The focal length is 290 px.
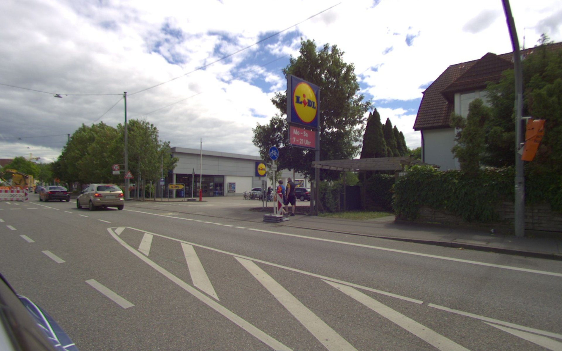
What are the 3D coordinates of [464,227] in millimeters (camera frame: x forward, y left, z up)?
(9660, -6197, -1712)

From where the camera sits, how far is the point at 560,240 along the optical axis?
7570 mm

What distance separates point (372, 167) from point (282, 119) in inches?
323

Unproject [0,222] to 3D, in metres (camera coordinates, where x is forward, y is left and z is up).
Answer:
(11.10, 10.51, -1.77)

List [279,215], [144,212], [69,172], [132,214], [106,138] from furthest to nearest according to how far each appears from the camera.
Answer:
[69,172] > [106,138] > [144,212] > [132,214] > [279,215]

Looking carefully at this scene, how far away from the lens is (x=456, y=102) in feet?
60.2

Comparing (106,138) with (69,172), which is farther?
(69,172)

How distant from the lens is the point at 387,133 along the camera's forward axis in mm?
19995

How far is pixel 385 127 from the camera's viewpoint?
2008 cm

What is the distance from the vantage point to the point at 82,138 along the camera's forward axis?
40333mm

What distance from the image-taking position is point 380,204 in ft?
59.2

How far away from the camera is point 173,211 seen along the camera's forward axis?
17341mm

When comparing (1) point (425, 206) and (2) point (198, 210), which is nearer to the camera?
(1) point (425, 206)

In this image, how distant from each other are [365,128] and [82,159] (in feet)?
128

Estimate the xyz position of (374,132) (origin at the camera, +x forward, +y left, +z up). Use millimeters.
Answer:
(18244, -6091, 2522)

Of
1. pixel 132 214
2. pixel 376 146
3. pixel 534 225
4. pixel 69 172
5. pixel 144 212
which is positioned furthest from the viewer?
pixel 69 172

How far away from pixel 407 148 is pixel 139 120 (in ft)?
81.1

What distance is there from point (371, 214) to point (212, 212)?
27.9 ft

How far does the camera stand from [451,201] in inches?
391

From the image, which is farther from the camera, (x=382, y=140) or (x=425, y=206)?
(x=382, y=140)

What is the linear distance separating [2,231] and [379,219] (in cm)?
1299

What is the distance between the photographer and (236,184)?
4892cm

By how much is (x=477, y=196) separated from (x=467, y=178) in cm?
64
